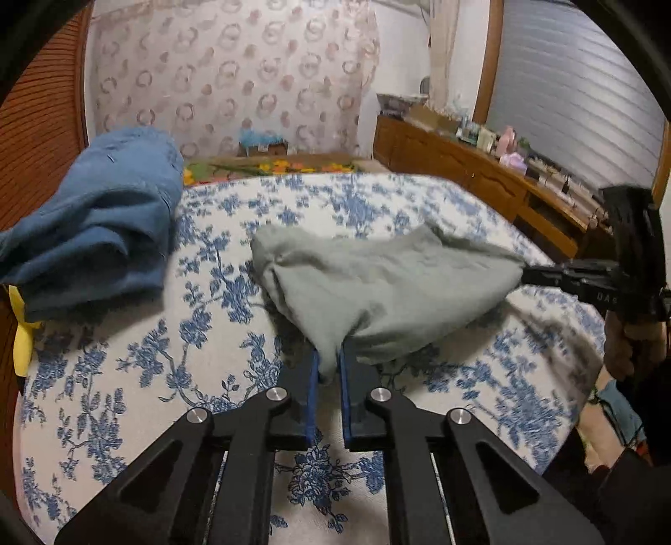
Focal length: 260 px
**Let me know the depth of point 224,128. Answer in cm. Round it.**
154

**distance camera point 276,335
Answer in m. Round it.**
0.17

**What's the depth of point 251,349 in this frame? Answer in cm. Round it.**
16

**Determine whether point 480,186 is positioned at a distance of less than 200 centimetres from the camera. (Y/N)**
Y

